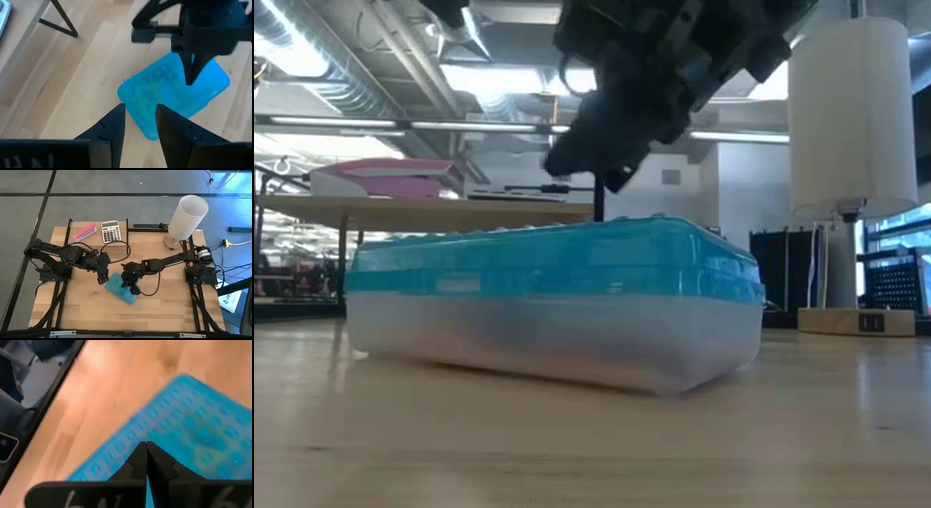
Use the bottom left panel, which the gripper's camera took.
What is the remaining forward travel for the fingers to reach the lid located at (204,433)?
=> Roughly 1.6 inches.
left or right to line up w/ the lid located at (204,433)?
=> Right.
